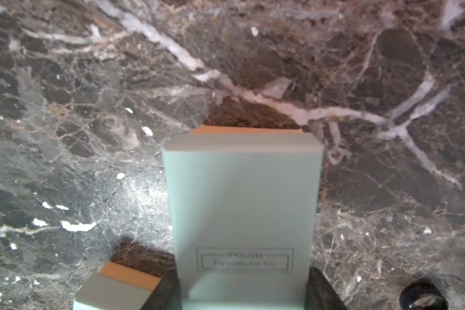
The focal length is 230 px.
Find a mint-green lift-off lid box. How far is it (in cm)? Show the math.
Pixel: (241, 180)
Opposite edges: (173, 232), (312, 235)
Span in pixels = sqrt((312 - 173)**2 + (235 - 232)**2) = 139 px
Real span ~ 4.9 cm
Depth = focal length * real span / span in pixels = 230 * 4.9 / 139 = 8.1 cm
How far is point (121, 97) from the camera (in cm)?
10.9
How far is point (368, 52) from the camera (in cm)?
9.8
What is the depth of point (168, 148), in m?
0.074
